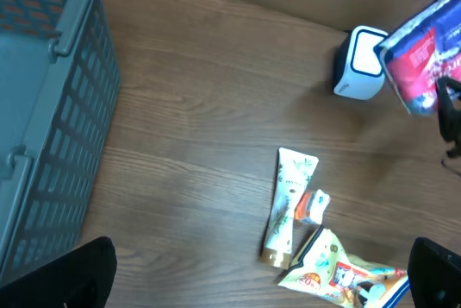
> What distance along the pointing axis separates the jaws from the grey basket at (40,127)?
14.9 cm
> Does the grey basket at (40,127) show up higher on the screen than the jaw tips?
Yes
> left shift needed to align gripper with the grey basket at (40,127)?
Yes
